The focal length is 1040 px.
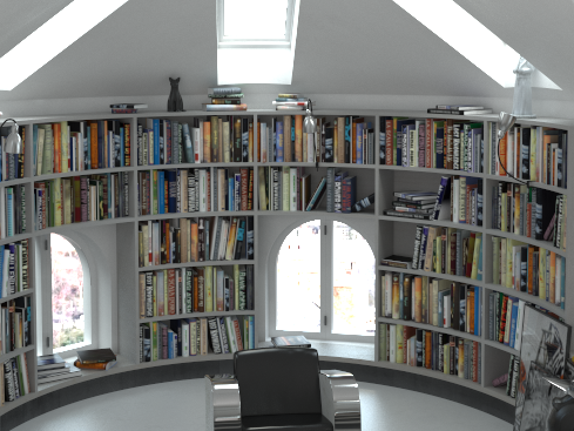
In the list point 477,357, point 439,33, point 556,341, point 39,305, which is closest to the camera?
point 556,341

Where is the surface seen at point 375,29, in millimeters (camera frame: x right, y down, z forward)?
(613, -1289, 7180)

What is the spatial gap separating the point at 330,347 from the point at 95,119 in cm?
261

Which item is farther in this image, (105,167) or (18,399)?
(105,167)

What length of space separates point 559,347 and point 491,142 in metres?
1.47

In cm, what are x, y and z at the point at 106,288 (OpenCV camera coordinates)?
(-140, 56, 810)

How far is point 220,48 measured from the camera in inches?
315

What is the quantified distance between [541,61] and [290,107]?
2.14 m

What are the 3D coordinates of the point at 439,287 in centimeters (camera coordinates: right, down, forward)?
(110, 51, 767)

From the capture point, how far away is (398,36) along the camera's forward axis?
717 centimetres

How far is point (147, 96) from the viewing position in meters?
7.99

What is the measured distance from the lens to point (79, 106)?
7693mm

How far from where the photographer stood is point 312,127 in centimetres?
756

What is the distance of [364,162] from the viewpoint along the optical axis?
7812mm

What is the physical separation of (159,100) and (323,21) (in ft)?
5.12

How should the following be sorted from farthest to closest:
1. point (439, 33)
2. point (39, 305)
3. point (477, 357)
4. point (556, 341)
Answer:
1. point (39, 305)
2. point (477, 357)
3. point (439, 33)
4. point (556, 341)

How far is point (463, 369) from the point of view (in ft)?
25.0

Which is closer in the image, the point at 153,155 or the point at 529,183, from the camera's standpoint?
the point at 529,183

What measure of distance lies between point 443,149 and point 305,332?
204cm

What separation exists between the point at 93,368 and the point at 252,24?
13903 millimetres

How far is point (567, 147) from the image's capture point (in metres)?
6.41

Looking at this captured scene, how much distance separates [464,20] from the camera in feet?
23.0

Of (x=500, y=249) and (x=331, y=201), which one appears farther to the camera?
(x=331, y=201)
